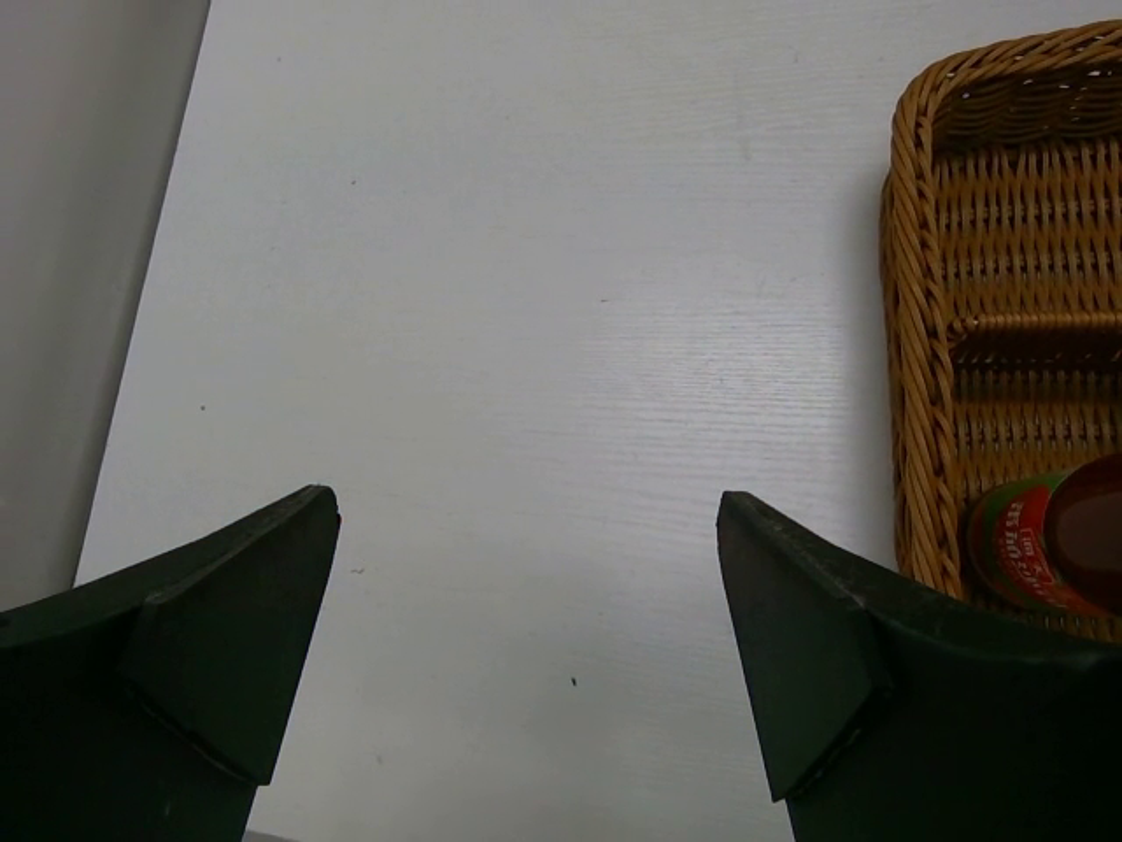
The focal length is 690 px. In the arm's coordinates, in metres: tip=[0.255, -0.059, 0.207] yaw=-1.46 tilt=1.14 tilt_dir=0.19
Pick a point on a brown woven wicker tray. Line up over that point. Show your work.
Brown woven wicker tray: pixel (1003, 192)
Where the gripper would land: (612, 558)
Offset right in the image ≈ 0.194 m
Offset up in the image ≈ 0.169 m
Image right, in the arm's axes = (cos(yaw), sin(yaw)) = (cos(-1.46), sin(-1.46)) = (0.111, -0.994)
Image up, in the arm's axes = (-sin(yaw), cos(yaw)) = (0.994, 0.111)
Move = offset right * image right + offset up * image up = 0.194 * (0.111, -0.994) + 0.169 * (0.994, 0.111) = (0.190, -0.174) m
Goal = tip + move = (0.255, -0.059) + (0.190, -0.174) = (0.445, -0.233) m
Distance to move = sqrt(0.190^2 + (-0.174)^2) = 0.258 m
Already lined up (within 0.02 m)? 0.258 >= 0.02, so no
